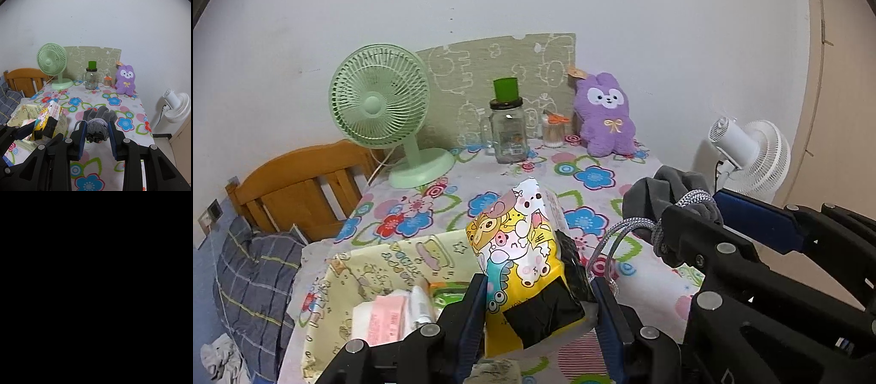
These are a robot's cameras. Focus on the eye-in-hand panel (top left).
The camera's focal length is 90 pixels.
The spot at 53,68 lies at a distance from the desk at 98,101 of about 331 mm.
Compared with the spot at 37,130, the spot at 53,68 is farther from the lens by 372 mm.
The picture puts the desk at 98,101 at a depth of 506 mm.
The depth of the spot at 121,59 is 614 mm.
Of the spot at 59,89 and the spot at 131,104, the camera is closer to the spot at 131,104.
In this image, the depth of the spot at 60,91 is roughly 586 mm.
